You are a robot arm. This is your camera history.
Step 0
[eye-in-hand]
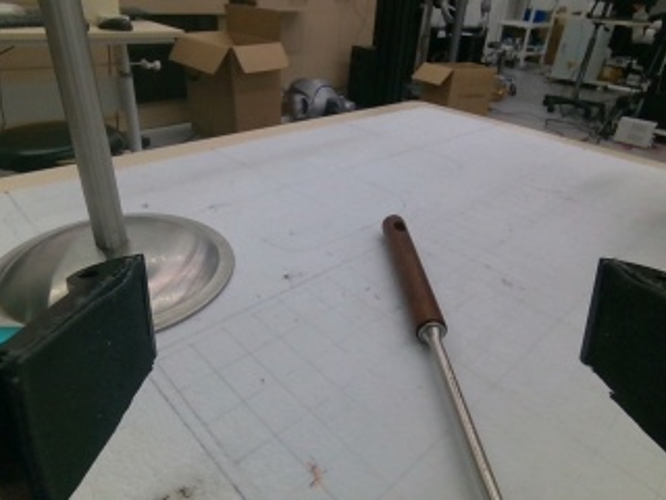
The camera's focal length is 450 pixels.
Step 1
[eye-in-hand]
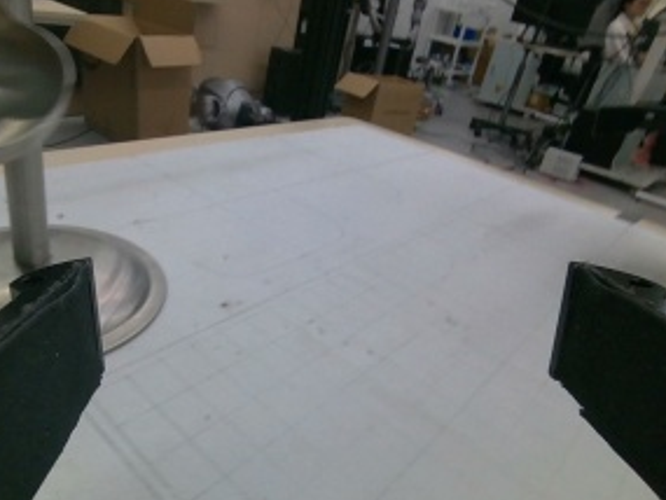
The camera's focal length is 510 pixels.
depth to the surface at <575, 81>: 450 cm
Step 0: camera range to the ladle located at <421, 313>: 25 cm
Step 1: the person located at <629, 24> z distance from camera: 376 cm
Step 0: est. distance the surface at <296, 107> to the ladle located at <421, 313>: 262 cm
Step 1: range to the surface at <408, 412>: 25 cm
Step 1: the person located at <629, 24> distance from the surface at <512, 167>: 135 cm
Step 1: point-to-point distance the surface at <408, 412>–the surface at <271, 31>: 360 cm
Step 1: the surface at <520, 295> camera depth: 39 cm
